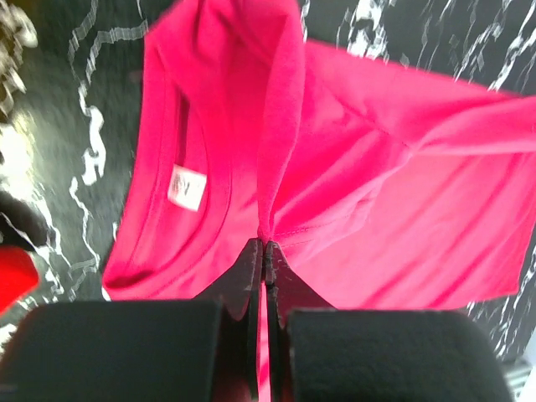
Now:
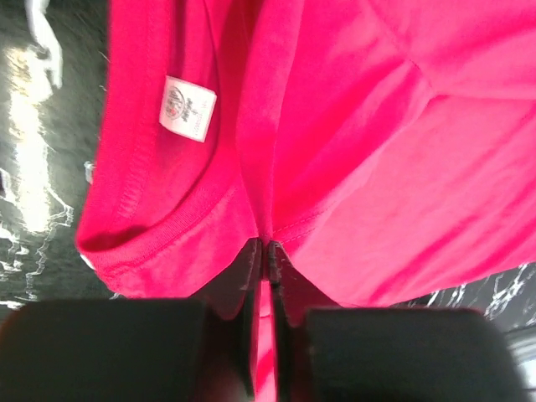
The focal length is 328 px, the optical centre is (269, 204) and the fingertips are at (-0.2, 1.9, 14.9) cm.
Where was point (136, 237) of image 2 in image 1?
[146, 278]
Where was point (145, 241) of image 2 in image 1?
[152, 281]
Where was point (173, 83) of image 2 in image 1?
[178, 170]
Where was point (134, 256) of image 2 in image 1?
[142, 293]
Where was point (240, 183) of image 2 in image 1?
[223, 238]
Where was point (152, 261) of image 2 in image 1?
[156, 296]
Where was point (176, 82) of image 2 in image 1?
[180, 170]
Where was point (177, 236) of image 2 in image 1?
[176, 278]
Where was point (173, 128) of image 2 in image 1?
[177, 201]
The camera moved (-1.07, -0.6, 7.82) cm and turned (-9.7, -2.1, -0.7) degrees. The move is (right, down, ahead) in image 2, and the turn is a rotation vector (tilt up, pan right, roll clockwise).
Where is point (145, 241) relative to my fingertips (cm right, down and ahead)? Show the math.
Same point in image 1: (152, 281)
Lens distortion: small
Corrected for the turn = (152, 281) rotated by (9.7, 2.1, 0.7) degrees = (167, 222)
Parallax in x = 167 - 145 = 22 px
Pixels from centre = 167 - 269 = -102 px
Depth = (focal length * move right - pixels from centre * move ahead) / parallax = (328 * (-1.07) - (-102) * 7.82) / 22 = (-350.96 - (-797.64)) / 22 = 446.68 / 22 = 20.3 cm
Right of the camera = (x - centre x) * depth / focal length = (145 - 269) * 20.3 / 328 = -7.7 cm
Down from the camera = (y - centre y) * depth / focal length = (241 - 204) * 20.3 / 328 = 2.3 cm
From the fingertips = (right, down, depth) - fingertips = (-7.7, 2.3, 20.3) - (-0.2, 1.9, 14.9) = (-7.5, 0.4, 5.4) cm
Between the fingers? no
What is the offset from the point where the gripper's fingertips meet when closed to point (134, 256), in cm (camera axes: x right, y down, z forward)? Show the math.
Same point in image 1: (142, 293)
Lens distortion: small
Corrected for the turn = (142, 293) rotated by (9.7, 2.1, 0.7) degrees = (159, 233)
Parallax in x = 159 - 134 = 25 px
Pixels from centre = 159 - 269 = -110 px
Depth = (focal length * move right - pixels from centre * move ahead) / parallax = (328 * (-1.07) - (-110) * 7.82) / 25 = (-350.96 - (-860.2)) / 25 = 509.24 / 25 = 20.4 cm
Right of the camera = (x - centre x) * depth / focal length = (134 - 269) * 20.4 / 328 = -8.4 cm
Down from the camera = (y - centre y) * depth / focal length = (256 - 204) * 20.4 / 328 = 3.2 cm
From the fingertips = (right, down, depth) - fingertips = (-8.4, 3.2, 20.4) - (-0.2, 1.9, 14.9) = (-8.2, 1.3, 5.5) cm
Between the fingers? no
